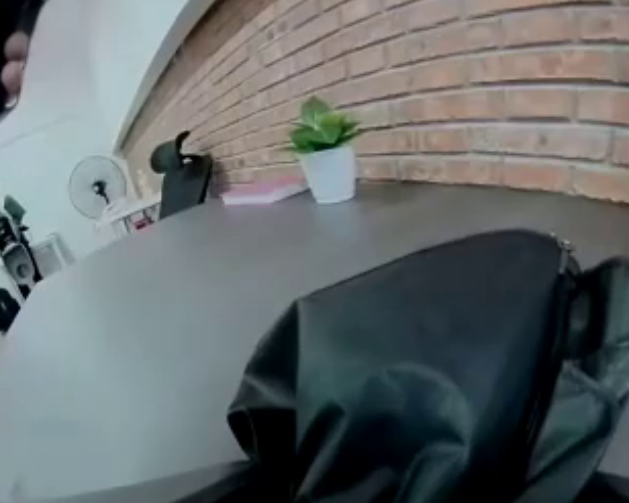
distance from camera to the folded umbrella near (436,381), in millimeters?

72

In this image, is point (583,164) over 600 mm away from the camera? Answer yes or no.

No

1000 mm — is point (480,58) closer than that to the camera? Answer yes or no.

Yes

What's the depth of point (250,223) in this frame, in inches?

23.4

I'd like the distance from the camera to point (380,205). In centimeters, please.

50.2

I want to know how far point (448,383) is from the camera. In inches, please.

2.8

